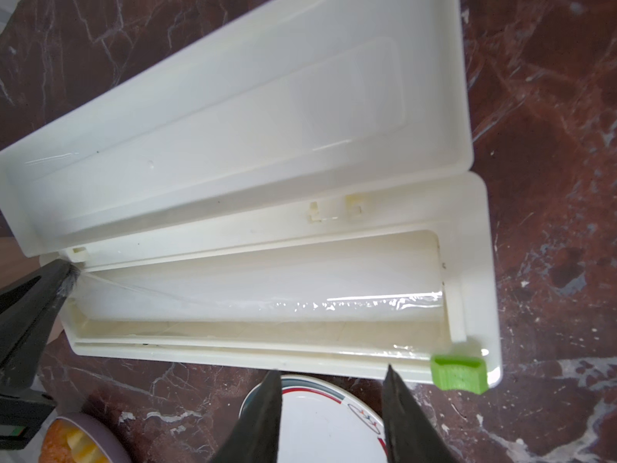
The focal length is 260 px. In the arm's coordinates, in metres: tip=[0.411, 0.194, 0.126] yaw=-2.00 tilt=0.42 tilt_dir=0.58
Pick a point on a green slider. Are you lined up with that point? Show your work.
Green slider: pixel (456, 372)
Spot straight below the gripper: (386, 267)
Offset right in the image ≈ 0.045 m
Offset up in the image ≈ -0.009 m
Image right, in the arm's axes = (cos(yaw), sin(yaw)) = (cos(-2.00), sin(-2.00)) = (-0.416, -0.909)
Image up, in the arm's axes = (-sin(yaw), cos(yaw)) = (0.909, -0.416)
Move = offset right * image right + offset up * image up = 0.045 * (-0.416, -0.909) + (-0.009) * (0.909, -0.416) = (-0.027, -0.037) m
Goal = tip + move = (0.411, 0.194) + (-0.027, -0.037) = (0.384, 0.157) m
Distance to move = sqrt((-0.027)^2 + (-0.037)^2) = 0.046 m
Lined up (within 0.02 m)? 0.046 >= 0.02, so no
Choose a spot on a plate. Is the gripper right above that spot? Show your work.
Plate: pixel (332, 428)
Spot straight below the gripper: (386, 267)
Offset right in the image ≈ -0.041 m
Offset up in the image ≈ -0.160 m
Image right, in the arm's axes = (cos(yaw), sin(yaw)) = (cos(-2.00), sin(-2.00)) = (-0.416, -0.909)
Image up, in the arm's axes = (-sin(yaw), cos(yaw)) = (0.909, -0.416)
Move = offset right * image right + offset up * image up = -0.041 * (-0.416, -0.909) + (-0.160) * (0.909, -0.416) = (-0.128, 0.104) m
Goal = tip + move = (0.411, 0.194) + (-0.128, 0.104) = (0.283, 0.298) m
Distance to move = sqrt((-0.128)^2 + 0.104^2) = 0.165 m
Lined up (within 0.02 m)? 0.165 >= 0.02, so no
